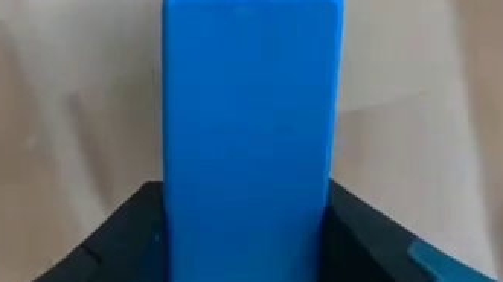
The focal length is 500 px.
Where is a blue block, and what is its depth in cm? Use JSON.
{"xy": [252, 40], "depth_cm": 8.1}
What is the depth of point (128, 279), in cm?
6.7
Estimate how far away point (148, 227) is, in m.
0.082
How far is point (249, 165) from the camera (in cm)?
8.6
